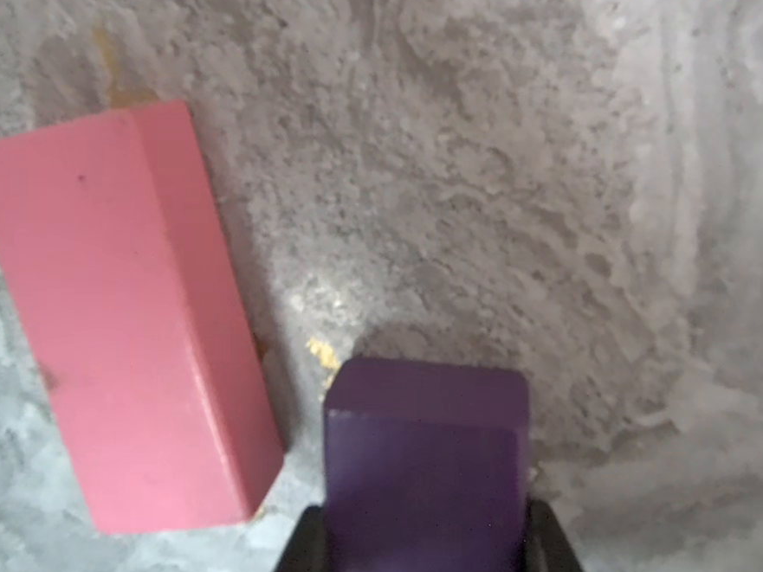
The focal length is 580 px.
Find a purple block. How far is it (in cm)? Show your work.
Location: (424, 427)
Opposite edges: (330, 546), (520, 546)
Apparent size = 520 - 330 = 190 px
Physical size ≈ 2.7 cm
Depth = focal length · physical size / apparent size = 580 · 2.7 / 190 = 8.2 cm
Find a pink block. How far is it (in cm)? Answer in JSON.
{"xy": [95, 200], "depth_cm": 7.8}
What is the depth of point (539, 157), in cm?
8.3
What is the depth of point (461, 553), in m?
0.08
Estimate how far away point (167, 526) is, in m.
0.09
